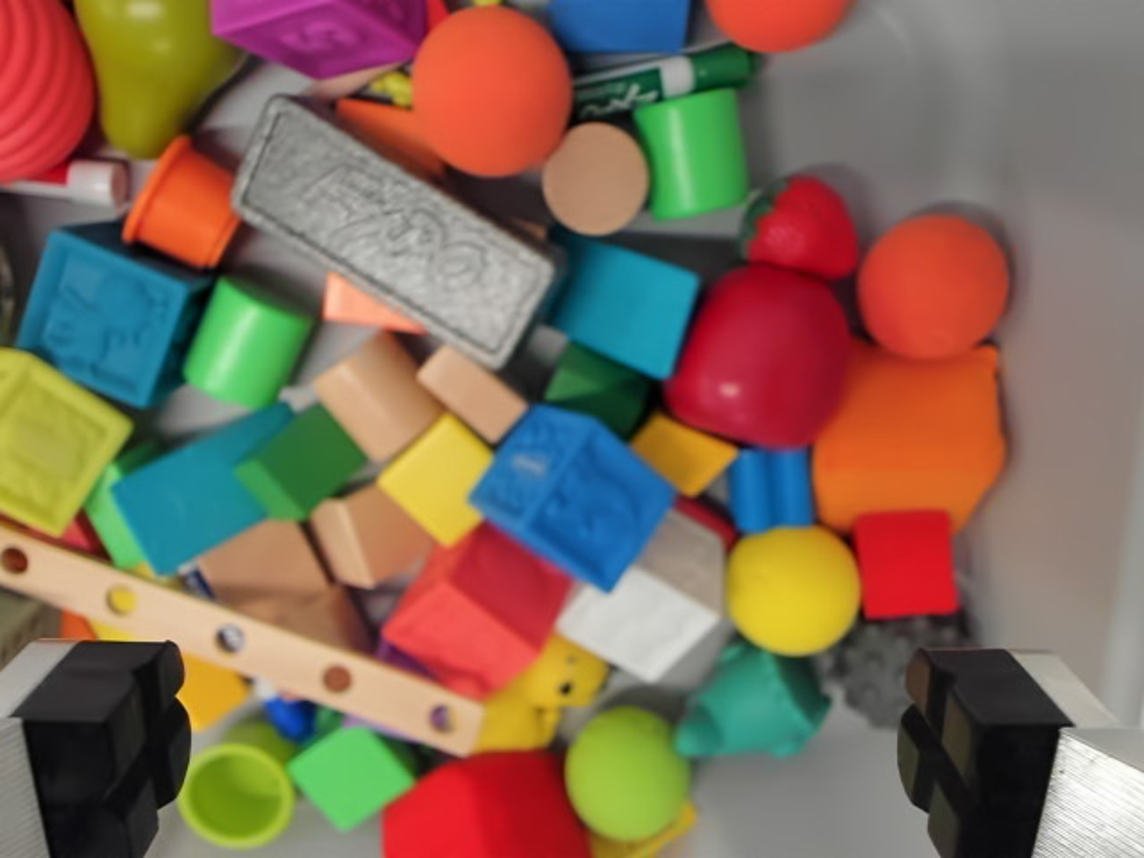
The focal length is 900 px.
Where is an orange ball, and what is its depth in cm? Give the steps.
Location: (490, 70)
Opposite edges: (413, 92), (571, 92)
Size in pixels = 571 - 413 = 158 px
Actual size ≈ 5.7 cm
Depth = focal length · actual size / size in pixels = 900 · 5.7 / 158 = 32.5 cm
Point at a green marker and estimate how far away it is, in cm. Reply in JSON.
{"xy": [614, 90], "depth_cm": 37.1}
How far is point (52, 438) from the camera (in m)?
0.370
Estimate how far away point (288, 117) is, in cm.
34.3
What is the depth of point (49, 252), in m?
0.353
